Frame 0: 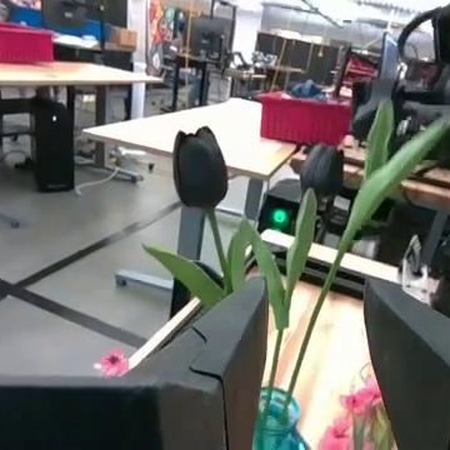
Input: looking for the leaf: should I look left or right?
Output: right
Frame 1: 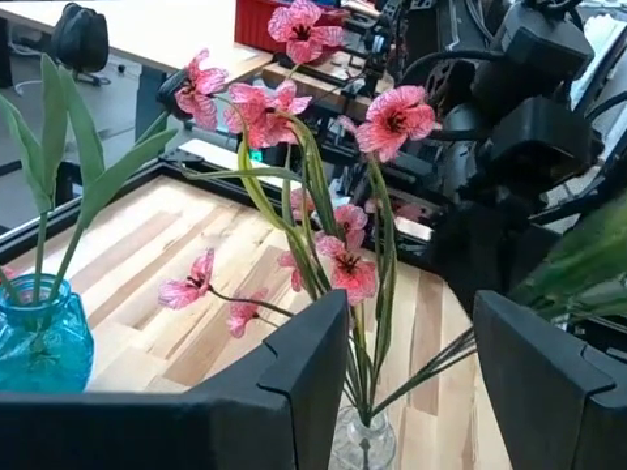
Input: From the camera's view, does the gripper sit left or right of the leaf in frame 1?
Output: right
